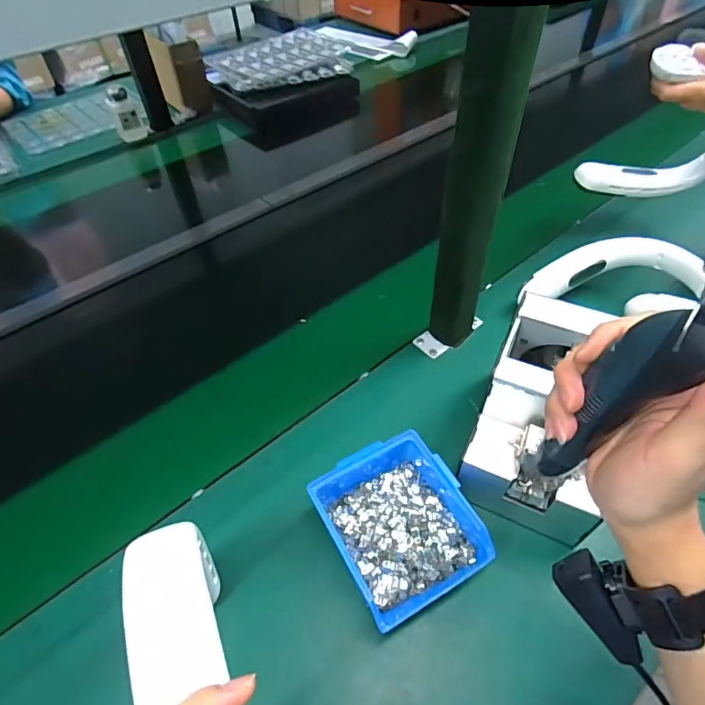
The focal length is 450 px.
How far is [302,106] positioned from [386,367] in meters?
0.917

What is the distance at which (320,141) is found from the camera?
1.594 meters

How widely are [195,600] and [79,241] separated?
1303mm

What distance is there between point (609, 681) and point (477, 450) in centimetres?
20.7

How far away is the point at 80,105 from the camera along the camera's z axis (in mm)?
1243

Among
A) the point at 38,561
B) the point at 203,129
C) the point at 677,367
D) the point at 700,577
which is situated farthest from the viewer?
the point at 203,129

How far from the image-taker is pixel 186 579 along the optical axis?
257 millimetres

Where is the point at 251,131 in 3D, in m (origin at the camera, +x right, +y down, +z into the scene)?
(-0.271, -0.592, 1.223)

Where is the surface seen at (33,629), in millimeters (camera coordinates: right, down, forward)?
(-284, 247, 408)

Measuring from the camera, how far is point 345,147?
1664mm

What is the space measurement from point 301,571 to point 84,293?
0.592 metres

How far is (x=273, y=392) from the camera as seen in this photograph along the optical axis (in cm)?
62.9

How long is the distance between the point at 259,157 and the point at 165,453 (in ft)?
3.702

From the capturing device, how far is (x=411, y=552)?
41.5 cm

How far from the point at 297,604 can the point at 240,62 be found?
4.520 ft

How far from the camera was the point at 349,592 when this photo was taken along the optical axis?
1.379 ft

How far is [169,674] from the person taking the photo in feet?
0.725

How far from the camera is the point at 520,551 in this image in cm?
43.6

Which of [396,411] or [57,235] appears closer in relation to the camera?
[396,411]

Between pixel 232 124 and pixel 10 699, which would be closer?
pixel 10 699

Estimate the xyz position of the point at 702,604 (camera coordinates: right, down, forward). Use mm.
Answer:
(204, 147, 262)

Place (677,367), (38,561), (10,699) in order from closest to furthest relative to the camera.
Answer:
(677,367) → (10,699) → (38,561)

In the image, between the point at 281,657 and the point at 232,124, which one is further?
the point at 232,124
